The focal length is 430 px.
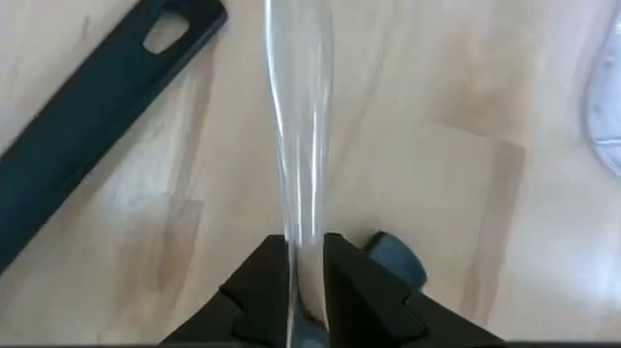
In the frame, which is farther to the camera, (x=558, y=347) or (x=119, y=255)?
(x=119, y=255)

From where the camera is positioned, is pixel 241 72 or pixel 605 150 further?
pixel 605 150

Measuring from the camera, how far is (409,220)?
0.507 feet

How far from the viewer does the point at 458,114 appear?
15.9 centimetres

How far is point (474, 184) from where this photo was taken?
0.523 ft

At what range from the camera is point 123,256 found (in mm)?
136

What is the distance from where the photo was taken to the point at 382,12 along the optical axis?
15.5cm

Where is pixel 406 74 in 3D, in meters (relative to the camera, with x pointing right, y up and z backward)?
(0.033, 0.035, -0.156)

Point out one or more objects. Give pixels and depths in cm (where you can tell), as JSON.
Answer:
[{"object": "clear handle", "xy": [297, 107]}, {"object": "black handle", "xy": [47, 174], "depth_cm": 11.6}, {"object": "counter", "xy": [473, 187], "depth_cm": 15.9}]

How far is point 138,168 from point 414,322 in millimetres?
105

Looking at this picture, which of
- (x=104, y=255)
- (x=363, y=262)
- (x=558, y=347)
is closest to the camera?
(x=558, y=347)

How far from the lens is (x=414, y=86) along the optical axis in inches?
6.15

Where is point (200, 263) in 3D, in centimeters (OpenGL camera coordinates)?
(-3.6, -3.0, -14.0)

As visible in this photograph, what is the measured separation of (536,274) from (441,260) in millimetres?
37

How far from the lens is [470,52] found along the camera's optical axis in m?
0.16

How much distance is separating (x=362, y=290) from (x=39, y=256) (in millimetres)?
110

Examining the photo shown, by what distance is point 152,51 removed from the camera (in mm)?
136

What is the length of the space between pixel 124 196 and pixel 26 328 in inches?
2.06
